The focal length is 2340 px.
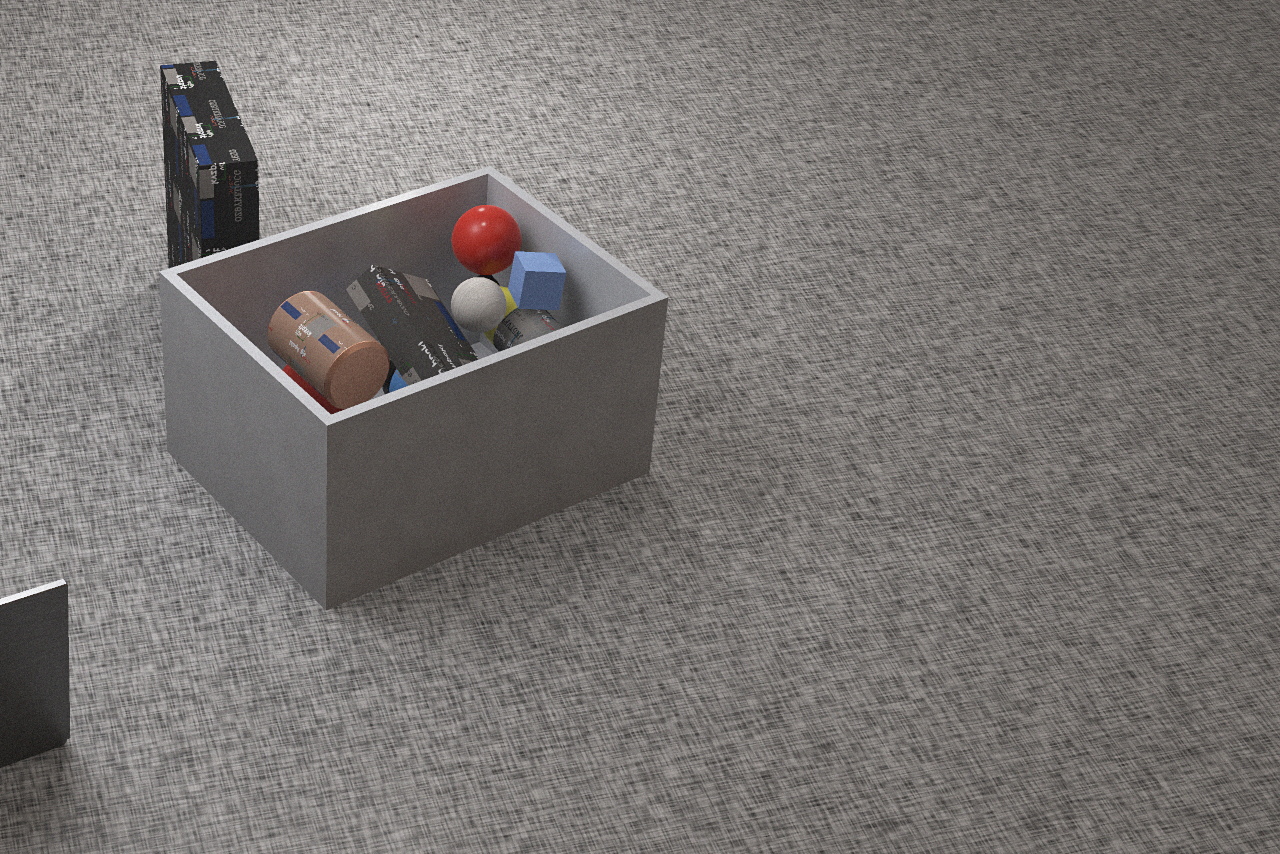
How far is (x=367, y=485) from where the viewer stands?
218.6cm

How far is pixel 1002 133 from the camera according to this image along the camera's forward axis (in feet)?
10.25

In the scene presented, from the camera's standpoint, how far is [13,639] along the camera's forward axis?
1938 mm

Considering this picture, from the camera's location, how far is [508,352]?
2227mm

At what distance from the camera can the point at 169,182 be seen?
8.497 feet

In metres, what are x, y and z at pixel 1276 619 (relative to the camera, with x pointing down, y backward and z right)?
(0.193, -2.348, 0.638)

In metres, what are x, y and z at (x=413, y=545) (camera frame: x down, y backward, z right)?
(0.115, -2.273, -0.220)

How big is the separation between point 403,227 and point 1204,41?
1.47 m

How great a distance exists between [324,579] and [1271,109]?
1.66m

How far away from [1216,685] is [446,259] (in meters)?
0.91

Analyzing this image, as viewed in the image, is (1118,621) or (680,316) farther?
(680,316)

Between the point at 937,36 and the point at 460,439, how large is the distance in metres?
1.38

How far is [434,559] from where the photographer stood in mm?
2305

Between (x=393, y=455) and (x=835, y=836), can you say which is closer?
(x=835, y=836)

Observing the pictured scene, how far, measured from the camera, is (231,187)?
7.878 feet

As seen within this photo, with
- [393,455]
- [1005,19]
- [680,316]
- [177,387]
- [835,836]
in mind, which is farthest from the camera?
[1005,19]

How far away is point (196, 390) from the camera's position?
2.31m

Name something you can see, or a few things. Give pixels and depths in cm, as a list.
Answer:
- ball [478, 304]: 236.8 cm
- can [328, 349]: 221.1 cm
